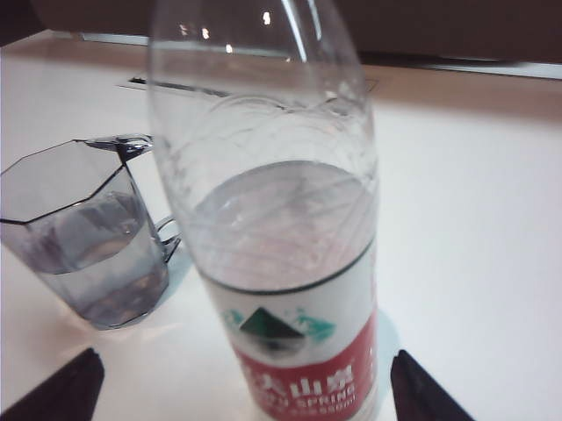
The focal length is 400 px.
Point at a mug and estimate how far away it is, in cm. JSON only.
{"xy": [83, 231], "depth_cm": 20.9}
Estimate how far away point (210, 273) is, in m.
0.11
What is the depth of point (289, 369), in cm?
13.6
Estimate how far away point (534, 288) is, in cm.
24.4
